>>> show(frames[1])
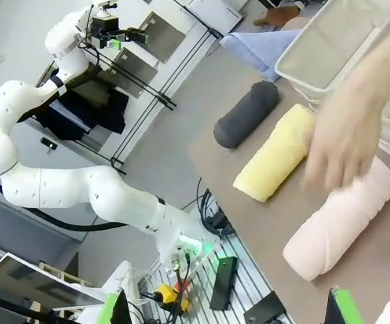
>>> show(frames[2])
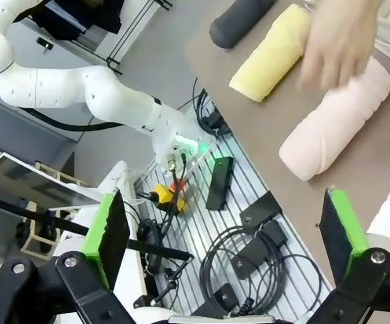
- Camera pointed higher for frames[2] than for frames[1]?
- no
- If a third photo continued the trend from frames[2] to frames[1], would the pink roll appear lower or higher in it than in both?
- lower
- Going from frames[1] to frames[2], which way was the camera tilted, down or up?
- down
